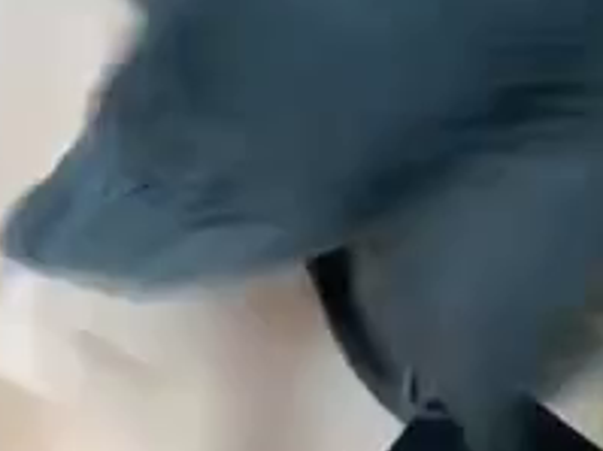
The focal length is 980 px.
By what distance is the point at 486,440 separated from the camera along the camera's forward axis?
0.293 ft

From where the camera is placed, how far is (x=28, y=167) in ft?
0.975

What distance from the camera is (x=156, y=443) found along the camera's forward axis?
27.5 cm

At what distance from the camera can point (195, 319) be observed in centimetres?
27.8

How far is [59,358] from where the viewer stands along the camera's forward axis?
285 millimetres

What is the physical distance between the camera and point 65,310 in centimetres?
28.7

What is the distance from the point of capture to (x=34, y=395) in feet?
0.934

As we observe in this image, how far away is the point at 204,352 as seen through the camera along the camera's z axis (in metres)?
0.276

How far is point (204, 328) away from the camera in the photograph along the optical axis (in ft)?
0.908
